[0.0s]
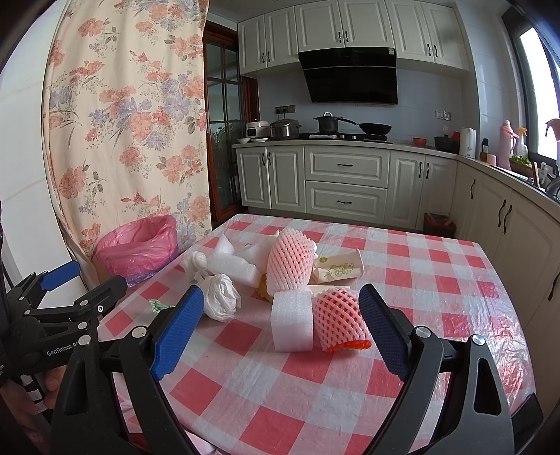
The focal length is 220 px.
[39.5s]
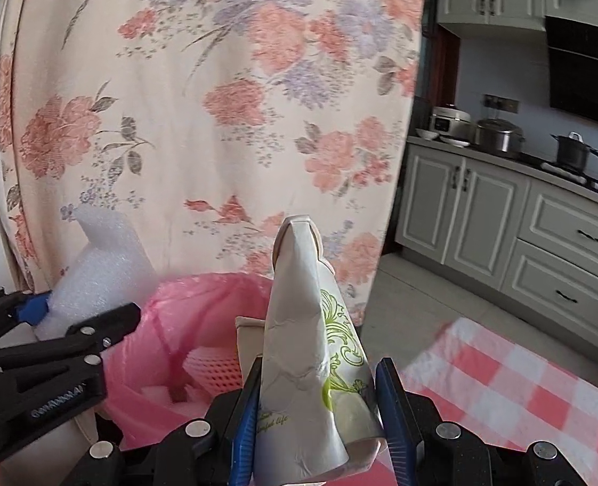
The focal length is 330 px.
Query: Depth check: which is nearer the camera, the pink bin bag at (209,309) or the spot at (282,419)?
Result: The spot at (282,419) is the nearer one.
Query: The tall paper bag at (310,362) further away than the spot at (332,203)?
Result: no
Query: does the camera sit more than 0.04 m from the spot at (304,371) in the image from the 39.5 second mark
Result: yes
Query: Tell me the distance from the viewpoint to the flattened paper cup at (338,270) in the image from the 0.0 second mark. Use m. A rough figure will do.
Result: 0.4 m or so.
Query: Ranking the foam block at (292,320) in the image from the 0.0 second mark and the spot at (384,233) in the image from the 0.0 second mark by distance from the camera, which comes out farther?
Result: My answer is the spot at (384,233) in the image from the 0.0 second mark.
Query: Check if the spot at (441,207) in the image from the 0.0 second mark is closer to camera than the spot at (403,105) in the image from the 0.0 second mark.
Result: yes
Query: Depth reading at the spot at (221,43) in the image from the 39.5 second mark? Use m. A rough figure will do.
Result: Around 0.4 m.
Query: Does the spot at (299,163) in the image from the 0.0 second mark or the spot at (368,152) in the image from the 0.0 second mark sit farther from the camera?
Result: That's the spot at (299,163) in the image from the 0.0 second mark.
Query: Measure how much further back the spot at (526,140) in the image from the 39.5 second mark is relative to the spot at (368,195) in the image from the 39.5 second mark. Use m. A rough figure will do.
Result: Just about 1.0 m.
